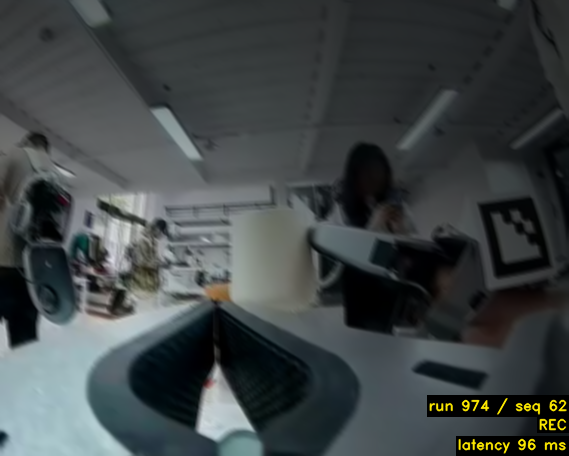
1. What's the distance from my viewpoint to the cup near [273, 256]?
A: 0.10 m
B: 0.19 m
B: 0.19 m
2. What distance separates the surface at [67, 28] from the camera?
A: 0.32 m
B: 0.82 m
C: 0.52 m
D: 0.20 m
B: 0.82 m
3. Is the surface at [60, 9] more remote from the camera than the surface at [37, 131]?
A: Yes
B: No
B: No
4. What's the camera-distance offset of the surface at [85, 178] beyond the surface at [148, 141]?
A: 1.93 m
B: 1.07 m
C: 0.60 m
C: 0.60 m
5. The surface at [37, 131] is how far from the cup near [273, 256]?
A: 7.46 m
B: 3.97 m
B: 3.97 m
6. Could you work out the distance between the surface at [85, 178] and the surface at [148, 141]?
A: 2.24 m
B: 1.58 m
A: 2.24 m
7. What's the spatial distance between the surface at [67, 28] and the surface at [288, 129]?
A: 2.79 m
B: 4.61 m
A: 2.79 m
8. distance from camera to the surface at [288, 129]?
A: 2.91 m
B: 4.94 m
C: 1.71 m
A: 2.91 m
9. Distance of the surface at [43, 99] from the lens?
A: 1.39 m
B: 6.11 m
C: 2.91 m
A: 1.39 m
